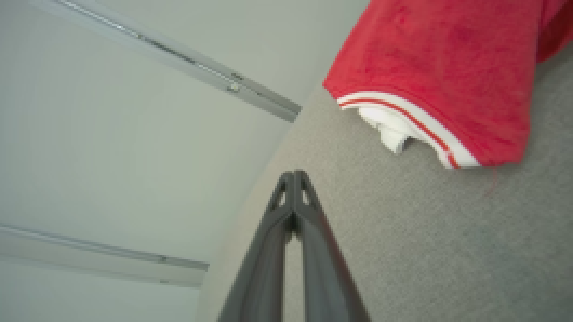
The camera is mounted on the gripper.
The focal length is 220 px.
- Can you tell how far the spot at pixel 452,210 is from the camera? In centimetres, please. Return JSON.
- {"result_cm": 13.9}
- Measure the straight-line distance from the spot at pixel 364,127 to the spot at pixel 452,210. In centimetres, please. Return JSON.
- {"result_cm": 11.1}
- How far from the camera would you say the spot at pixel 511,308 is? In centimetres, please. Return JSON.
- {"result_cm": 10.6}
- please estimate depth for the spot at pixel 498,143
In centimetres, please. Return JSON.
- {"result_cm": 12.3}
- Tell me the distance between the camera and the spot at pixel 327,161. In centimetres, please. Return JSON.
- {"result_cm": 26.0}
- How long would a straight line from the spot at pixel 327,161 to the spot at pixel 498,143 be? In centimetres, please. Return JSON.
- {"result_cm": 15.5}
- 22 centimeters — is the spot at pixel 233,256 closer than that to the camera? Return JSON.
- {"result": false}
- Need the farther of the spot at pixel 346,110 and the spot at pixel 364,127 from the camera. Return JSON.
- {"result": "spot at pixel 346,110"}
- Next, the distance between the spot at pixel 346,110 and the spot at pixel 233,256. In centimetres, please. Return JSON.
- {"result_cm": 36.0}
